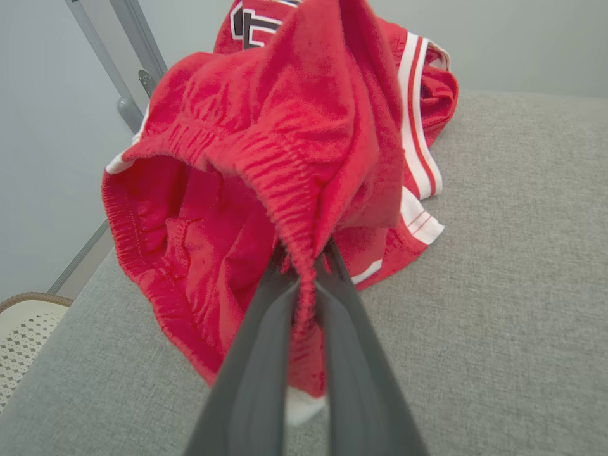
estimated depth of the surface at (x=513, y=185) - 206 mm
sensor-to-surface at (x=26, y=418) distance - 164 mm
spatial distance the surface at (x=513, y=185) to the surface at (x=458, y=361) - 128 mm
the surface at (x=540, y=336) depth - 148 mm
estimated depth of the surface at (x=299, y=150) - 89 mm
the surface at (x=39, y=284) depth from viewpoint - 516 mm
